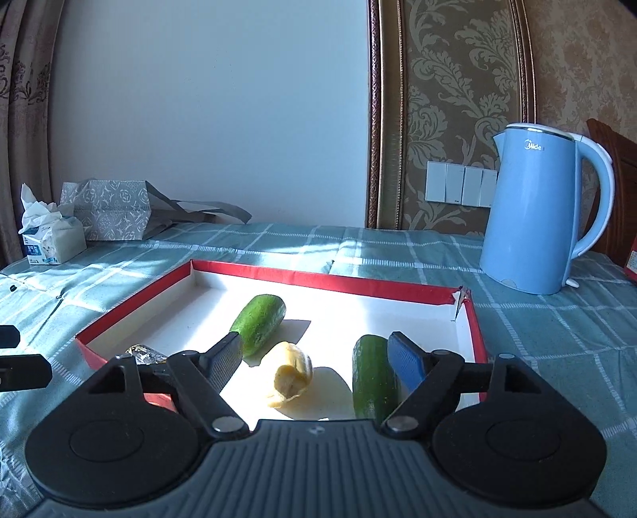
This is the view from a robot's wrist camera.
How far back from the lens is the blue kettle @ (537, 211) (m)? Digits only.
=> 0.314
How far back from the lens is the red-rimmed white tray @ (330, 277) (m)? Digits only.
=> 0.308
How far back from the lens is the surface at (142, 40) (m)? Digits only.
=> 0.614
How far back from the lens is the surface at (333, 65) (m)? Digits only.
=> 0.582
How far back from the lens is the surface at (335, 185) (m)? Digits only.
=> 0.679
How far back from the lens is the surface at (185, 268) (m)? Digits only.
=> 0.336
